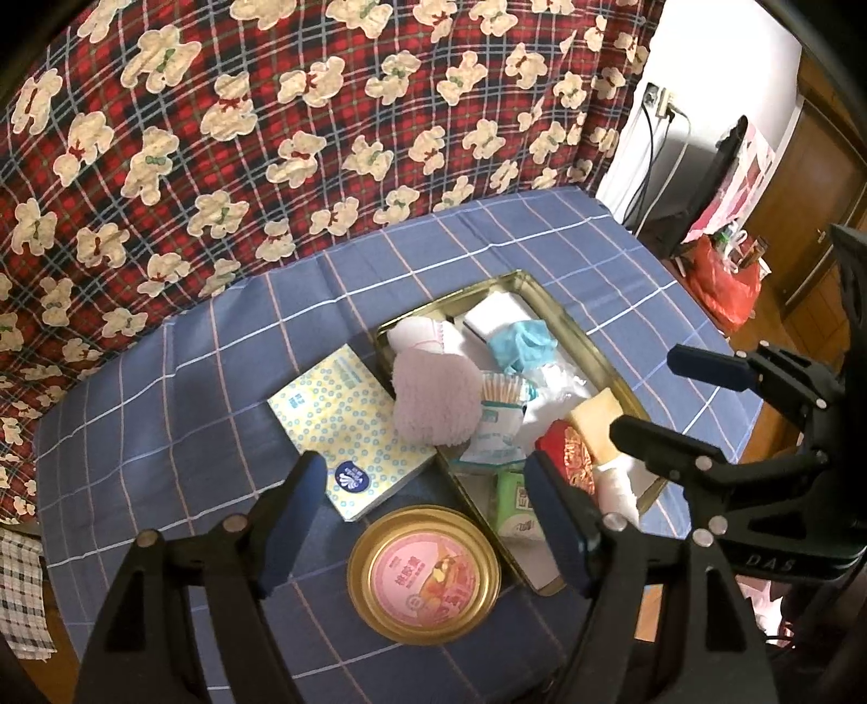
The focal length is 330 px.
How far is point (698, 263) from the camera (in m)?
0.741
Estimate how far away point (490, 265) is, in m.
0.433
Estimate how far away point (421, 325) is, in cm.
30.7
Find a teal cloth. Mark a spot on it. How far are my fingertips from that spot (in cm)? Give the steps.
Where the fingertips would meet: pixel (423, 455), depth ≈ 13.1 cm
Teal cloth: pixel (525, 345), depth ≈ 31.5 cm
Ahead = object depth − fingertip depth = 31.5 − 13.1 = 18.4 cm
Right of the fingertips ≈ 10.0 cm
Down from the fingertips ≈ -5.9 cm
Total distance = √(ahead² + right² + down²) = √(18.4² + 10.0² + (-5.9)²) = 21.8 cm
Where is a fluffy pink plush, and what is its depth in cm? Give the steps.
Location: (438, 389)
Edge pixels: (437, 354), (437, 444)
Size in pixels = 444 − 354 = 90 px
Physical size ≈ 6.7 cm
Distance = focal length × physical size / size in pixels = 330 × 6.7 / 90 = 24.6 cm
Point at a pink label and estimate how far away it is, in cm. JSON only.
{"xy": [426, 578], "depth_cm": 20.5}
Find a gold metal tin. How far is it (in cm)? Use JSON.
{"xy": [416, 519], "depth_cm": 23.2}
